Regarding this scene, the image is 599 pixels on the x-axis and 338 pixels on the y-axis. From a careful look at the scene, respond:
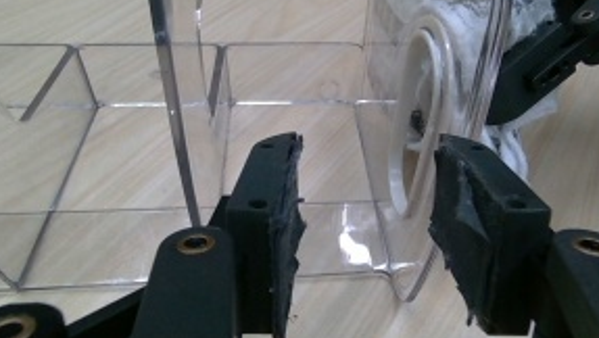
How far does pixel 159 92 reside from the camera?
28.8cm

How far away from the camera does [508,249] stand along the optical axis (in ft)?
0.228

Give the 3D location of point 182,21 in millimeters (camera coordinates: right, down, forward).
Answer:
(-34, -43, 132)

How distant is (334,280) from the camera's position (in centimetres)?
20.2

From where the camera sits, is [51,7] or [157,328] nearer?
[157,328]

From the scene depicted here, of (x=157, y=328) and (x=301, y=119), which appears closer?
(x=157, y=328)

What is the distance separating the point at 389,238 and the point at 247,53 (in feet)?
0.562

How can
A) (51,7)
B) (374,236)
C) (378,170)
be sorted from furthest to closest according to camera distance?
(51,7) → (378,170) → (374,236)

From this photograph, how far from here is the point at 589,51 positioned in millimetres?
159

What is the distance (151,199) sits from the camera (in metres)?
0.232

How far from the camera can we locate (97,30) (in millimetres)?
337

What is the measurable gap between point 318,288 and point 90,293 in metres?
0.096

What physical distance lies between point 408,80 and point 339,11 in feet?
0.739

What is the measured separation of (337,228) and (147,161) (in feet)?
0.357

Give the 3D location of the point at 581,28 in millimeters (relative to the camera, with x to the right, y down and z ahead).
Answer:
(102, -51, 155)

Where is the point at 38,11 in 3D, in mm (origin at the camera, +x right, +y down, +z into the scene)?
(-198, -121, 353)

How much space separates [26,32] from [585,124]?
0.387 meters

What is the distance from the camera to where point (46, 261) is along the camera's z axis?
208 mm

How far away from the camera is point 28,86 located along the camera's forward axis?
29.0cm

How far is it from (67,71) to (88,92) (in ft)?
0.094

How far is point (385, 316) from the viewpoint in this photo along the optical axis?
0.624ft

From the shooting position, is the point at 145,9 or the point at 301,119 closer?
the point at 301,119

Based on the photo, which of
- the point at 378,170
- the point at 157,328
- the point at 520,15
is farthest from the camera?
the point at 378,170
